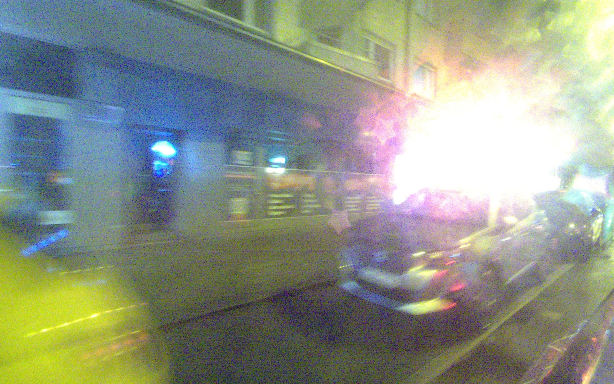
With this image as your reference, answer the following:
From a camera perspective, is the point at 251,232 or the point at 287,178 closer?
the point at 251,232

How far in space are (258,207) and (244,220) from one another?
0.50 m

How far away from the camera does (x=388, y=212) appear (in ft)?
15.7

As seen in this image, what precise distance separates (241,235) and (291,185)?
1.94 meters

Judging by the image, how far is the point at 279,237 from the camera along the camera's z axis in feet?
24.2

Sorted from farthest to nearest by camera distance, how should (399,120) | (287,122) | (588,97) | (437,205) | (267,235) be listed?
(588,97), (399,120), (287,122), (267,235), (437,205)

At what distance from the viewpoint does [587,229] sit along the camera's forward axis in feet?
21.5

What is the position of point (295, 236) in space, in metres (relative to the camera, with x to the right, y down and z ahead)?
(-0.17, 1.14, 7.80)

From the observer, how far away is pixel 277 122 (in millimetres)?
8101

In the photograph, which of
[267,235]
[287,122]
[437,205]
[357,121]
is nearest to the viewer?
[437,205]

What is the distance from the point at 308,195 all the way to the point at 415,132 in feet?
19.6

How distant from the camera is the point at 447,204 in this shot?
457 centimetres

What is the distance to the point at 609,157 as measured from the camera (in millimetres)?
42990

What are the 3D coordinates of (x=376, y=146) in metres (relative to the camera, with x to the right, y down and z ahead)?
(2.51, -1.36, 10.78)

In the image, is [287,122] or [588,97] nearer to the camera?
[287,122]

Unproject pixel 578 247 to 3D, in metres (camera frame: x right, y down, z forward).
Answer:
(5.68, 1.16, 6.54)

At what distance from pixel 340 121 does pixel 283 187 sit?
288cm

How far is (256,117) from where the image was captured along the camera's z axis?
7.69 metres

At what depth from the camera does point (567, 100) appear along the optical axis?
4544 cm

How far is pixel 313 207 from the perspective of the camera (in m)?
8.98

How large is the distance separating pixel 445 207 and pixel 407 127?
7.40m

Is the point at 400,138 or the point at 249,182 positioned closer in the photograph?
the point at 249,182

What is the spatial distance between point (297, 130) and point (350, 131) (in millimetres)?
2178
